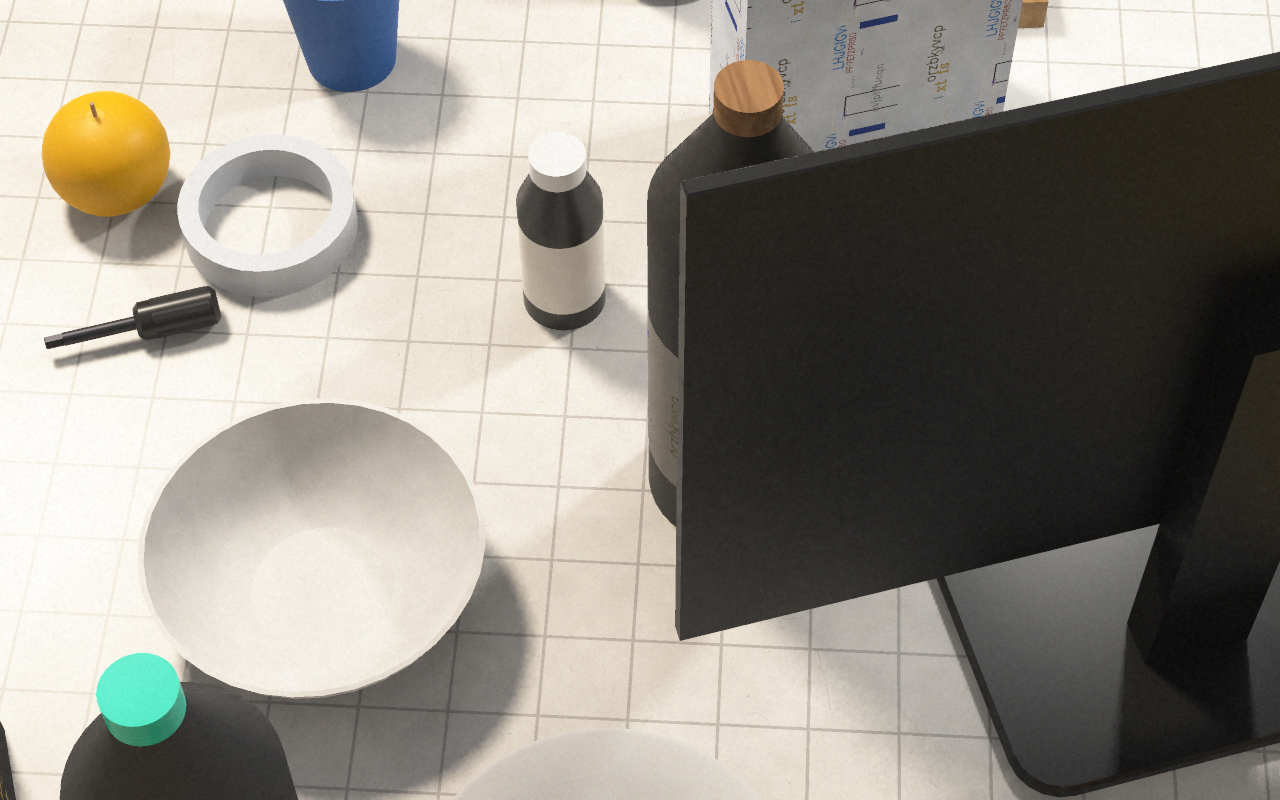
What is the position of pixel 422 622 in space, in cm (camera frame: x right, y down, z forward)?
(-11.0, 11.3, 122.8)

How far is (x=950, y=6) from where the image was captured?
1321mm

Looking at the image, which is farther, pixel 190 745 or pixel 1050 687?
pixel 1050 687

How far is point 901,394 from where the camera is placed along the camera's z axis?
997 mm

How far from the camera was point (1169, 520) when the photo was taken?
3.731 feet

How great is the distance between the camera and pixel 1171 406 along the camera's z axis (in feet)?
3.496

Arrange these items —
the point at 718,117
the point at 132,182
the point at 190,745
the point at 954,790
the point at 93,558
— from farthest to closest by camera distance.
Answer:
the point at 132,182, the point at 93,558, the point at 954,790, the point at 718,117, the point at 190,745

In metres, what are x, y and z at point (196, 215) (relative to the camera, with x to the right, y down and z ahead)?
(-0.250, -0.104, 1.366)

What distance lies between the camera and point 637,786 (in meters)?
1.183

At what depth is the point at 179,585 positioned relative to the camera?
122.9cm

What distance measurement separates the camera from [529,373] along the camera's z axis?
1333 mm

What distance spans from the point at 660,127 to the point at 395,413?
28.0cm

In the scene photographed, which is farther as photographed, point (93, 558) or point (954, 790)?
point (93, 558)

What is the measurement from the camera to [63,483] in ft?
4.248

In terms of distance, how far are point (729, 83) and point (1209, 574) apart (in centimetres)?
33.9

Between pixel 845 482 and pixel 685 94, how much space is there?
1.516ft

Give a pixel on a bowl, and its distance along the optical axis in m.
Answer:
(311, 548), 1.267 m

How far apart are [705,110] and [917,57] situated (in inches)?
5.82
